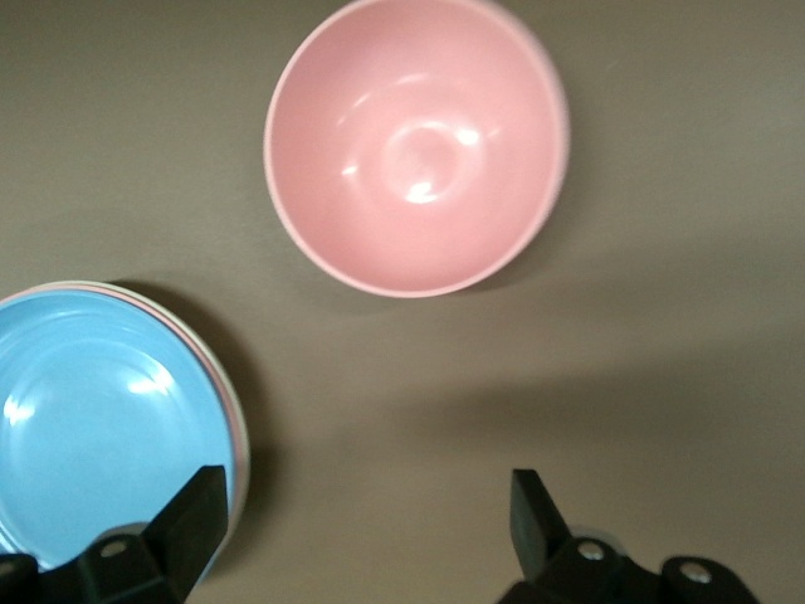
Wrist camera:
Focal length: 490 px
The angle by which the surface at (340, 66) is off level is 54°.
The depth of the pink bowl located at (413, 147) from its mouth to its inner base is 43 mm.
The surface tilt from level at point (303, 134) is 51°.
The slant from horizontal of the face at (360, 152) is 14°.
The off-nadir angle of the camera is 10°.
